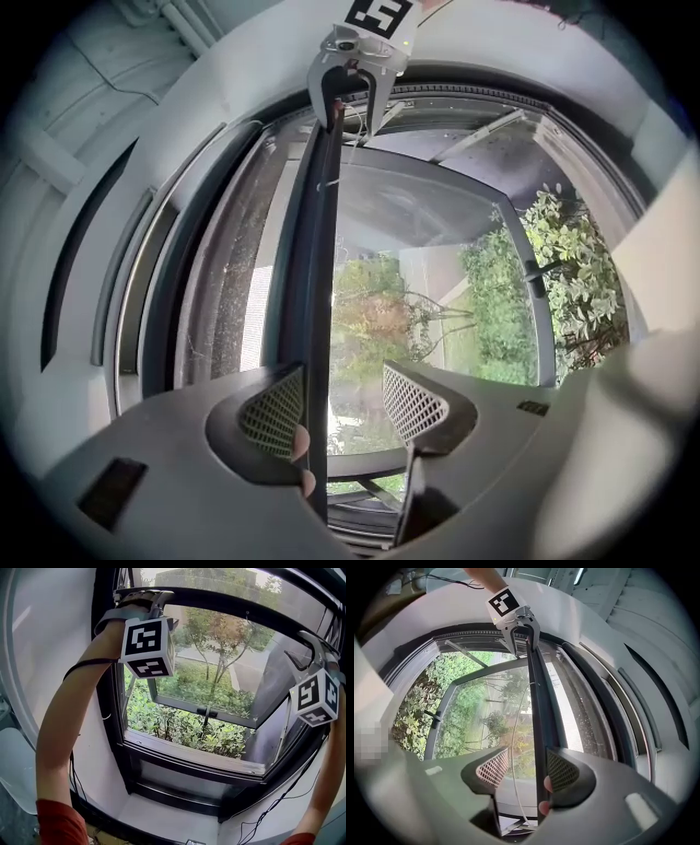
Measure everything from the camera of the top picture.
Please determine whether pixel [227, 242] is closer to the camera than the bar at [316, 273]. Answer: No.
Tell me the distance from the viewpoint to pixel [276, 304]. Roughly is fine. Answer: 12 centimetres.
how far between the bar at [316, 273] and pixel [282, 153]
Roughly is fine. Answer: 41 centimetres.
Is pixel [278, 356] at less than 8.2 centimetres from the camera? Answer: No.
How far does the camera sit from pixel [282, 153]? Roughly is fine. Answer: 35 centimetres.
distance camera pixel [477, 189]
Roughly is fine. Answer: 43 centimetres.
